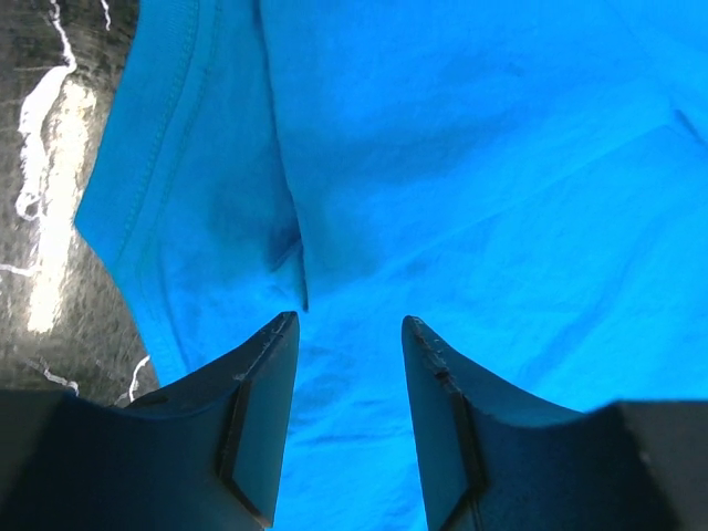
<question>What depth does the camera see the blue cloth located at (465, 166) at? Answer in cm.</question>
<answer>16.9 centimeters from the camera.</answer>
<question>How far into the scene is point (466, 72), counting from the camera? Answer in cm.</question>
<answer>It's about 15.8 centimeters away.</answer>
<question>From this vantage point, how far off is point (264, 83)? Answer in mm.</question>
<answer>Somewhere near 138 millimeters.</answer>
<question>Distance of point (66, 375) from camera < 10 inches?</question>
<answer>Yes</answer>
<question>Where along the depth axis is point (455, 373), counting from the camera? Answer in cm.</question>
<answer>9.4 centimeters or so.</answer>
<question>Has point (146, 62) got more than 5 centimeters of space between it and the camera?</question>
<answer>Yes</answer>
